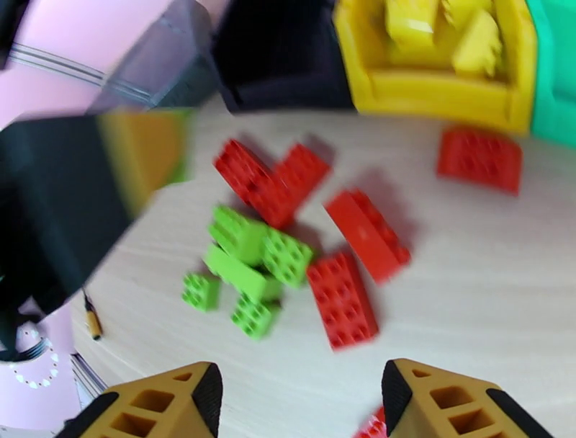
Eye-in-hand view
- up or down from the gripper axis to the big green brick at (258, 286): Down
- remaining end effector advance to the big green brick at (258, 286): 11.8 centimetres
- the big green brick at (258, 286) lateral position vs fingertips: Left 3.0 centimetres
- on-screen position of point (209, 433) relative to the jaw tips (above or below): Below
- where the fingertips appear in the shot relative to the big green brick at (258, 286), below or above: Below
